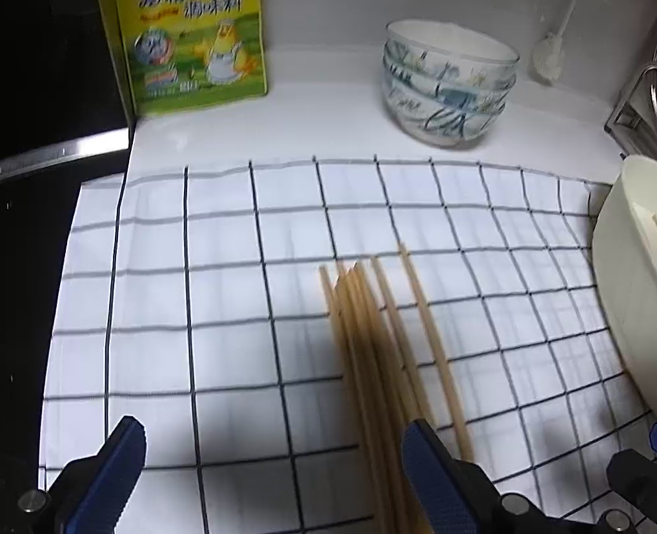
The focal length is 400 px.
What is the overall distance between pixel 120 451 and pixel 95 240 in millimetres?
189

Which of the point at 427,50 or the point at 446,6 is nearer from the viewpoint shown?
the point at 427,50

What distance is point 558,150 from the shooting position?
42.0 centimetres

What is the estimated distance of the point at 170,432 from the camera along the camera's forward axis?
177 millimetres

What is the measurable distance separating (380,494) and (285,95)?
1.167ft

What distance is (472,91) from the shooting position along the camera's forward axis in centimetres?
28.1

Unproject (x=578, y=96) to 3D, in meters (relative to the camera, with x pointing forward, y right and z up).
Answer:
(0.464, 0.378, 0.263)

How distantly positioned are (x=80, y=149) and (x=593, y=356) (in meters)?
0.46

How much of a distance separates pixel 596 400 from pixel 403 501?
6.75 inches

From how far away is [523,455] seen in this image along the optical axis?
0.661ft

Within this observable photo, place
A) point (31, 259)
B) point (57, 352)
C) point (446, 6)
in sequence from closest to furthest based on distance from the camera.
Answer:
point (57, 352) → point (31, 259) → point (446, 6)

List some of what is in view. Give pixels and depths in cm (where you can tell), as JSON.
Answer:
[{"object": "yellow seasoning pouch", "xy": [198, 28], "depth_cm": 29.6}, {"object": "white brush", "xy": [559, 34]}, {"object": "white bench", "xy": [327, 124], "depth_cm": 35.2}]

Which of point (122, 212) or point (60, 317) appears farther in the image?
point (122, 212)

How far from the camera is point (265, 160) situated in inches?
11.30

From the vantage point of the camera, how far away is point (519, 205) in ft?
1.06

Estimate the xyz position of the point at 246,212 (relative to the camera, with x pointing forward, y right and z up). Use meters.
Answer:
(0.263, -0.054, 0.038)

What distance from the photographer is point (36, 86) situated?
23.3 centimetres

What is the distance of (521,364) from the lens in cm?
23.7
